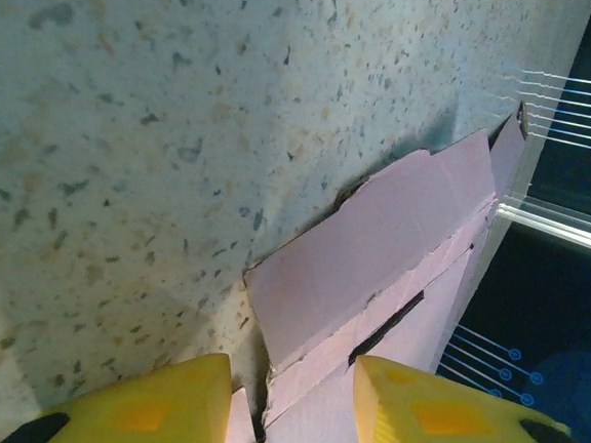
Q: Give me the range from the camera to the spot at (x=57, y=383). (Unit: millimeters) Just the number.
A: 62
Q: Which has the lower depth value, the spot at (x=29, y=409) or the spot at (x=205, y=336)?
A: spot at (x=29, y=409)
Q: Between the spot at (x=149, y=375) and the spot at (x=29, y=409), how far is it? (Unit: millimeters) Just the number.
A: 21
